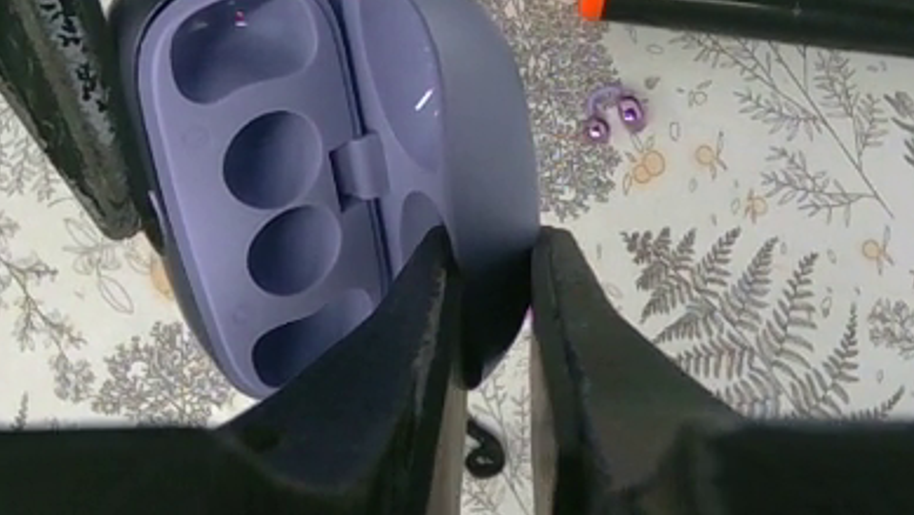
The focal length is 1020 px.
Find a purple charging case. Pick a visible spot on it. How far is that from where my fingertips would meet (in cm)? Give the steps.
Where the fingertips would meet: pixel (497, 252), depth ≈ 14.9 cm
Purple charging case: pixel (330, 104), depth ≈ 13.5 cm
Forward = object depth - fingertip depth = 13.5 - 14.9 = -1.4 cm
Right of the fingertips ≈ -2.2 cm
Down from the fingertips ≈ -2.1 cm
Distance = √(forward² + right² + down²) = √((-1.4)² + (-2.2)² + (-2.1)²) = 3.3 cm
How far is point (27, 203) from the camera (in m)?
0.444
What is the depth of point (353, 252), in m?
0.143
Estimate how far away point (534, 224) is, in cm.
13.4
